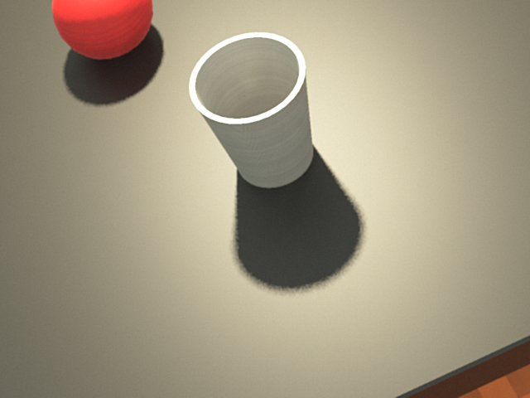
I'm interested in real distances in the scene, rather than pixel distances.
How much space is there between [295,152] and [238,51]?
73mm

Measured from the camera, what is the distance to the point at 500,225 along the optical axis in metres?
0.92

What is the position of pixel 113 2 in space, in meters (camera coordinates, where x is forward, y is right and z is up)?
(1.032, -0.103, 0.133)

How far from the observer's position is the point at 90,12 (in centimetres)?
103.1

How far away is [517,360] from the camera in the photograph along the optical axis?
0.88 metres

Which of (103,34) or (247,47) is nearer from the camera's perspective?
(247,47)

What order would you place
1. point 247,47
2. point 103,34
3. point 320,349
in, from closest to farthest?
point 320,349 < point 247,47 < point 103,34

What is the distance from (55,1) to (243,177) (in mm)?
190

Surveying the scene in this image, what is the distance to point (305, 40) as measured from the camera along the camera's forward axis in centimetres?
104.8

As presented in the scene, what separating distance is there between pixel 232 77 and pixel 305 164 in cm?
7.2

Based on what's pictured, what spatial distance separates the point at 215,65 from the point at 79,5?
0.13m

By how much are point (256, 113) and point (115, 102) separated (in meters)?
0.12

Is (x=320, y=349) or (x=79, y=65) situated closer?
(x=320, y=349)

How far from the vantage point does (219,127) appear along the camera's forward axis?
92.3 cm

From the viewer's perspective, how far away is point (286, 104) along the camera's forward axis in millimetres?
910

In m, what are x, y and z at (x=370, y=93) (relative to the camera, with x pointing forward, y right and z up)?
(1.006, 0.070, 0.070)

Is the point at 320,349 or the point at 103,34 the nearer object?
the point at 320,349

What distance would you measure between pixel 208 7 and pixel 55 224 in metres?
0.20

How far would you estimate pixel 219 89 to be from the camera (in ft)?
3.17

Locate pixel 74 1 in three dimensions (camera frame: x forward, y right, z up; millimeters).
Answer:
(1035, -129, 134)

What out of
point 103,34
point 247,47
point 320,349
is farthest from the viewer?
point 103,34

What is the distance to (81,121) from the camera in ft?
3.44

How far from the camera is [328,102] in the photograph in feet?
3.31
